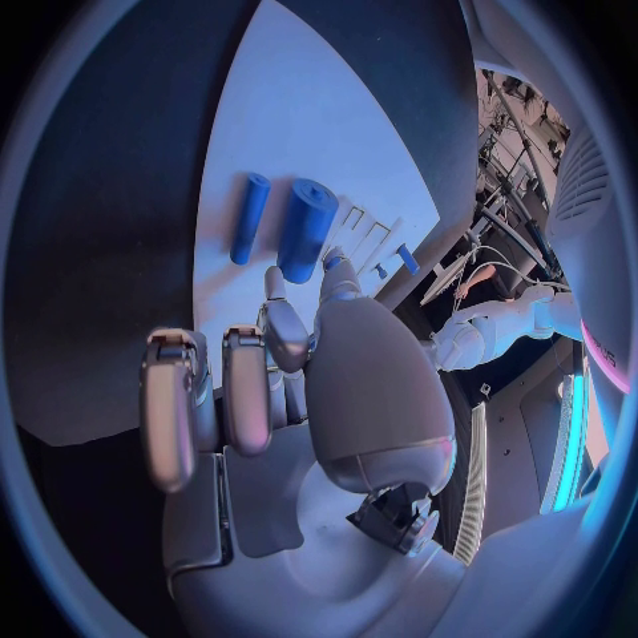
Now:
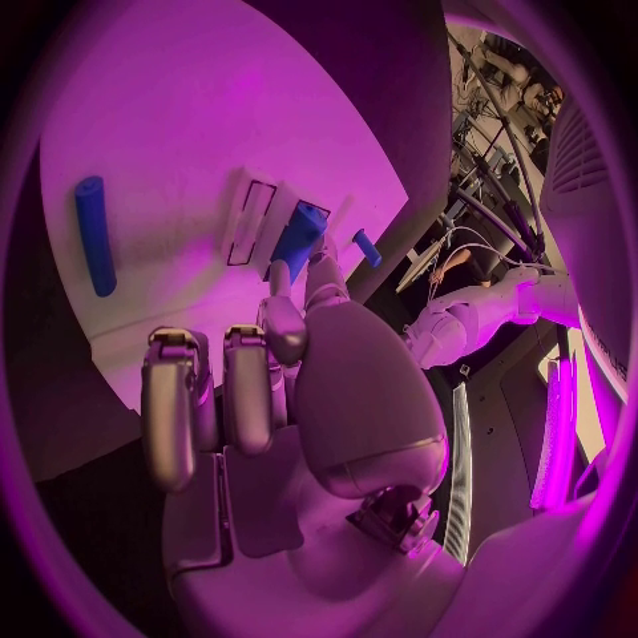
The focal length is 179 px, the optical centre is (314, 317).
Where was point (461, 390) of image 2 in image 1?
[481, 409]
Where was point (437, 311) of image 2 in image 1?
[460, 322]
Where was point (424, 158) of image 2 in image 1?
[454, 186]
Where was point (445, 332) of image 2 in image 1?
[466, 341]
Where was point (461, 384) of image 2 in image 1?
[481, 404]
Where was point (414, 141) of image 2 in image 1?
[447, 174]
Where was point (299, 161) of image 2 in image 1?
[374, 193]
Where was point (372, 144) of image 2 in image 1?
[419, 180]
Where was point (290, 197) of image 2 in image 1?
[369, 219]
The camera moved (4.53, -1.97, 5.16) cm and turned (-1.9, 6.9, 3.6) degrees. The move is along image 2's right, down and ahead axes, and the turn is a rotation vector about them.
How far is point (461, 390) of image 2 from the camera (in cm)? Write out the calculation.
In image 1: (481, 409)
Lens distortion: too large to triangulate
Depth ≈ 220.9 cm
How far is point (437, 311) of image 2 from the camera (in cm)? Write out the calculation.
In image 1: (460, 322)
Lens distortion: too large to triangulate
Depth ≈ 32.6 cm
